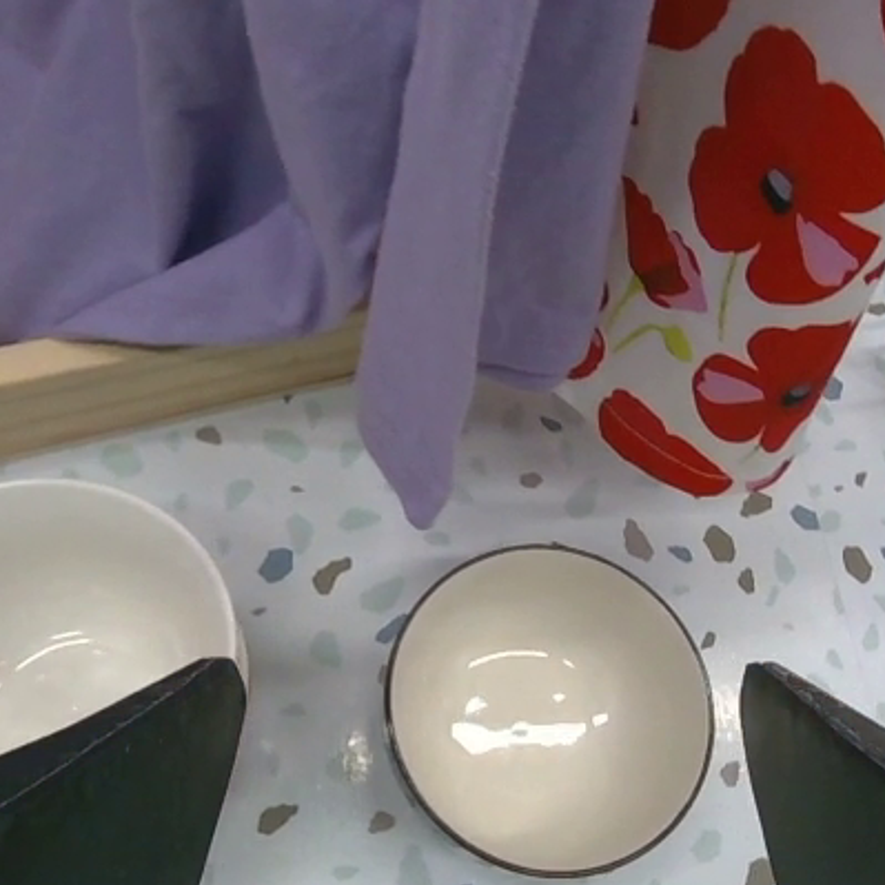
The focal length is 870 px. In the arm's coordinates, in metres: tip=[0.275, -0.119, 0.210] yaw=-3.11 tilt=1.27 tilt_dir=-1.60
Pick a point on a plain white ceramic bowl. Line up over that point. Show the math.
Plain white ceramic bowl: pixel (551, 726)
Spot straight below the gripper: (403, 816)
Error right in the image ~ 0.057 m
Error up in the image ~ 0.036 m
Image right, in the arm's axes = (cos(yaw), sin(yaw)) = (cos(-3.11), sin(-3.11)) = (-1.000, -0.032)
Image up, in the arm's axes = (-sin(yaw), cos(yaw)) = (0.032, -1.000)
Move = error right * image right + error up * image up = 0.057 * (-1.000, -0.032) + 0.036 * (0.032, -1.000) = (-0.056, -0.038) m
Target = tip + move = (0.275, -0.119) + (-0.056, -0.038) = (0.219, -0.157) m
Length of the move = sqrt((-0.056)**2 + (-0.038)**2) = 0.068 m
Lined up already (within 0.02 m)? 0.068 >= 0.02, so no
